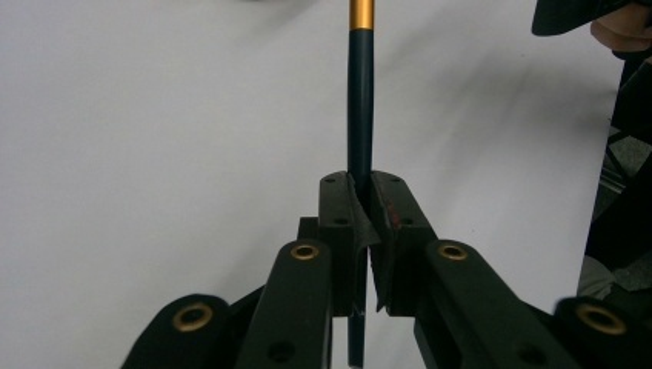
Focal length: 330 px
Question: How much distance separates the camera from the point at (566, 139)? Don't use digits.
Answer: twenty-five centimetres

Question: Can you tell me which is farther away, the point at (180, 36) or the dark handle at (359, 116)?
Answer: the point at (180, 36)

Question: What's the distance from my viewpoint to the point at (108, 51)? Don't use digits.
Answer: twenty-four centimetres

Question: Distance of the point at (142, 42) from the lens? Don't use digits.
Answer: twenty-five centimetres

